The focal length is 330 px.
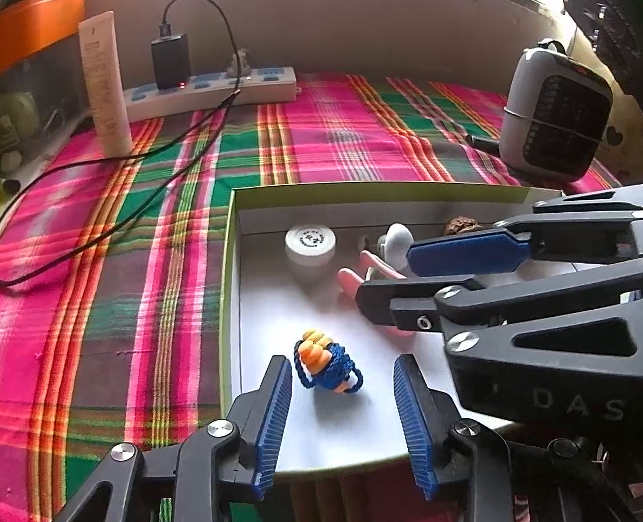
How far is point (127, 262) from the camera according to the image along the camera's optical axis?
188 millimetres

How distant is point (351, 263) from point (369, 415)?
8.7 cm

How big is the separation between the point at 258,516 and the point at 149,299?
12.6 centimetres

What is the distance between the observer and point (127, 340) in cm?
15.2

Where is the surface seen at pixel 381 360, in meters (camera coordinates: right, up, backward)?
(0.028, -0.047, -0.152)

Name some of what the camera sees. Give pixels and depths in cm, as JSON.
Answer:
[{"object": "blue toy", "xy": [326, 369], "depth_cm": 12.9}]

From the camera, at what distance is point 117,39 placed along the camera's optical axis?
0.363 meters

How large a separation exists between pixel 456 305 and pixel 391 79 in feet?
1.591

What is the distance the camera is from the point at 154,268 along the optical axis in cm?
18.5

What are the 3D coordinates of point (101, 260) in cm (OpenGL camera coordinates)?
(-14.6, 0.2, -18.8)

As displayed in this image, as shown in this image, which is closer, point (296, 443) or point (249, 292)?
point (296, 443)

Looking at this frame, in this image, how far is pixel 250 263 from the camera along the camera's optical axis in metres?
0.187

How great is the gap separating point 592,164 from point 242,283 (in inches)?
19.47

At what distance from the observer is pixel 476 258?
0.424ft

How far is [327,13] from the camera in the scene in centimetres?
42.1

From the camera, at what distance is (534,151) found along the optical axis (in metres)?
0.260

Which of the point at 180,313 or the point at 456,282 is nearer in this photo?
the point at 456,282

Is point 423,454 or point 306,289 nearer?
point 423,454
